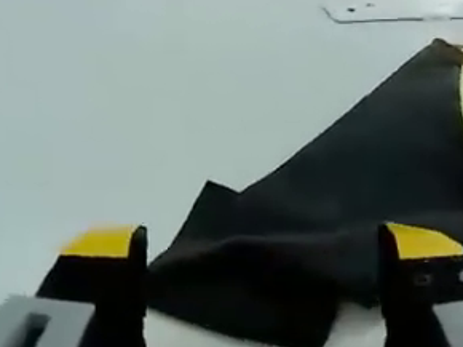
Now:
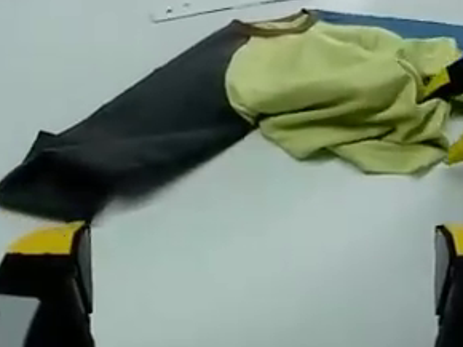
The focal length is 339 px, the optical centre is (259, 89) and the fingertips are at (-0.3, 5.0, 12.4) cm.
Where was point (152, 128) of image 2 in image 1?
[384, 197]
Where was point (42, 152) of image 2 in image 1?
[235, 241]
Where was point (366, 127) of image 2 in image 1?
out of view
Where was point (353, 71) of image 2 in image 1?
out of view
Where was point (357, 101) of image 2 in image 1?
out of view
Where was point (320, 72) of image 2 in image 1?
out of view
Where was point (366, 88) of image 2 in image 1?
out of view
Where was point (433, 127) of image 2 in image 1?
out of view
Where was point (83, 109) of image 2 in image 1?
[268, 146]
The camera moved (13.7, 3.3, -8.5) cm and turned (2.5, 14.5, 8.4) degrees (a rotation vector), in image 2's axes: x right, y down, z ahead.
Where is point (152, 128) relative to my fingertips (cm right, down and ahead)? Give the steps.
In image 1: (384, 197)
Lens distortion: too large to triangulate
Estimated depth ≈ 28.8 cm
Right of the camera ≈ -9.5 cm
Down from the camera ≈ 3.4 cm
Offset = (right, down, depth) - fingertips = (-9.5, 3.4, 28.8) - (-0.3, 5.0, 12.4) = (-9.2, -1.6, 16.4) cm
Would closing now pinch that exact spot? no
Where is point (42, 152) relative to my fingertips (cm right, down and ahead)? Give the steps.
In image 1: (235, 241)
Lens distortion: too large to triangulate
Estimated depth ≈ 22.5 cm
Right of the camera ≈ -17.2 cm
Down from the camera ≈ 5.0 cm
Offset = (right, down, depth) - fingertips = (-17.2, 5.0, 22.5) - (-0.3, 5.0, 12.4) = (-16.9, 0.0, 10.1) cm
Would closing now pinch that exact spot? no
